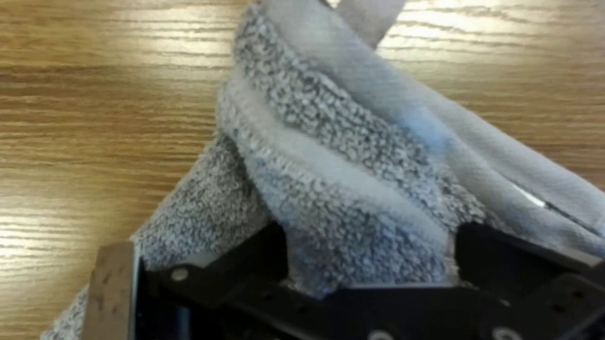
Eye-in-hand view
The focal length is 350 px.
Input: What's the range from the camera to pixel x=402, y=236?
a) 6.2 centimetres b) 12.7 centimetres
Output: b)
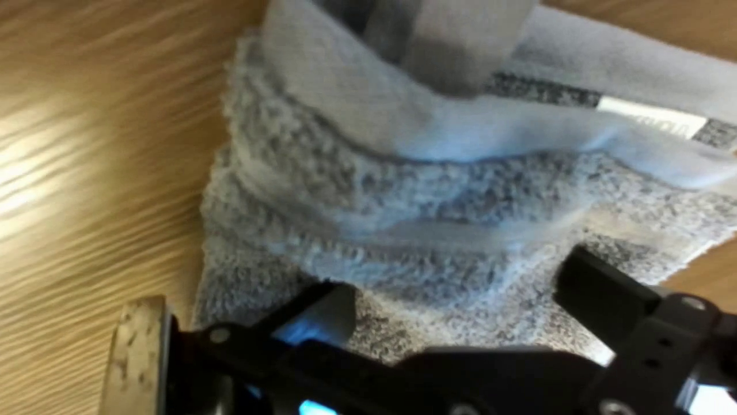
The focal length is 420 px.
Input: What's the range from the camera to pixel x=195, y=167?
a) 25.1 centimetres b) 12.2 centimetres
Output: b)
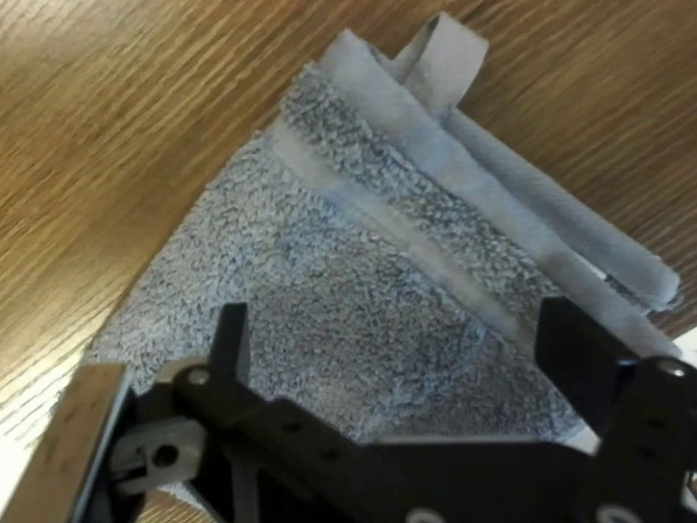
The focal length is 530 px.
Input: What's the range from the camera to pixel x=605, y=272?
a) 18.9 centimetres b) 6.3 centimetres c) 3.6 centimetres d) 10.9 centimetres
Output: a)
